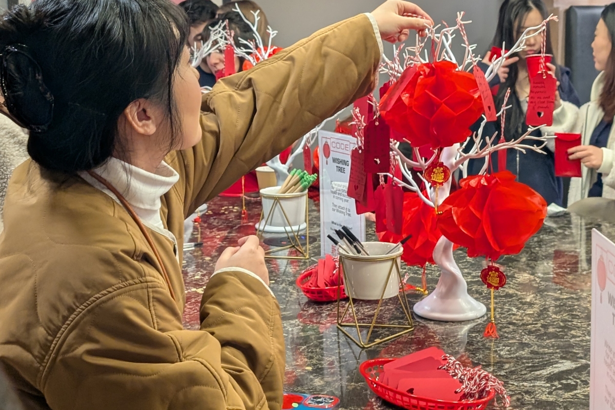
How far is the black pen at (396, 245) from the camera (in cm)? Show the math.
Edges: (385, 254), (411, 235)
Real size across the view ≈ 6.5 cm
Size in pixels = √((411 - 385)² + (254 - 235)²) = 32 px
Focal length ≈ 630 px
Distance from the camera = focal length · real size / size in pixels = 630 · 6.5 / 32 = 128.0 cm
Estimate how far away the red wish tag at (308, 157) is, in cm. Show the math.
Edges: (306, 144), (308, 173)
Real size across the view ≈ 9.3 cm
Size in pixels = √((308 - 306)² + (173 - 144)²) = 29 px
Distance from the camera = focal length · real size / size in pixels = 630 · 9.3 / 29 = 202.0 cm
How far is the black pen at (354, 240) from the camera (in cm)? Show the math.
Edges: (342, 226), (368, 255)
Real size across the view ≈ 7.9 cm
Size in pixels = √((368 - 342)² + (255 - 226)²) = 39 px
Distance from the camera = focal length · real size / size in pixels = 630 · 7.9 / 39 = 127.6 cm
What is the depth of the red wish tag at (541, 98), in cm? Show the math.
Edges: (545, 71), (538, 126)
Real size across the view ≈ 10.7 cm
Size in pixels = √((545 - 538)² + (126 - 71)²) = 55 px
Distance from the camera = focal length · real size / size in pixels = 630 · 10.7 / 55 = 122.6 cm
